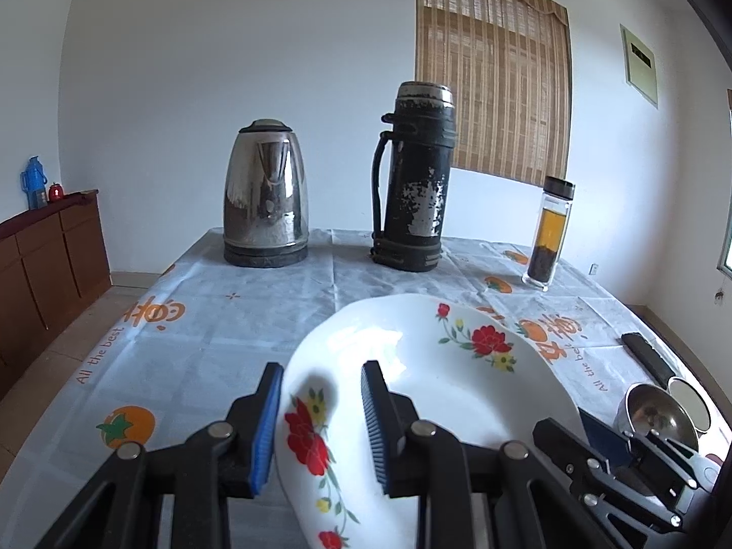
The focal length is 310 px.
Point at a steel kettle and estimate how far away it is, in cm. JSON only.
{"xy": [265, 194], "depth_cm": 47.9}
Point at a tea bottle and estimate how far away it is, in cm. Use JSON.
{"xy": [550, 234], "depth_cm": 46.0}
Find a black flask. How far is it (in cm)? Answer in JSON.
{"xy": [413, 178], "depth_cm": 46.4}
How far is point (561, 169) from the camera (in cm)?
153.5
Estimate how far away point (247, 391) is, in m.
0.270
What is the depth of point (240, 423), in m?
0.083
